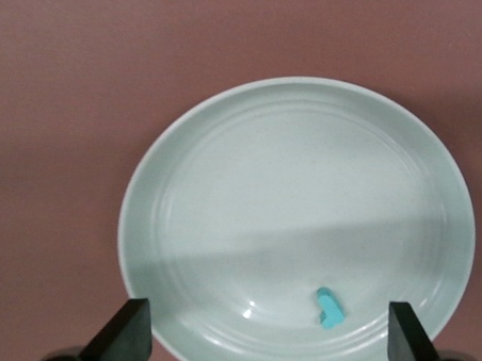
Estimate the straight-line distance from the gripper tips to the round mint-green plate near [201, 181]. No need to be exact.
4 inches.
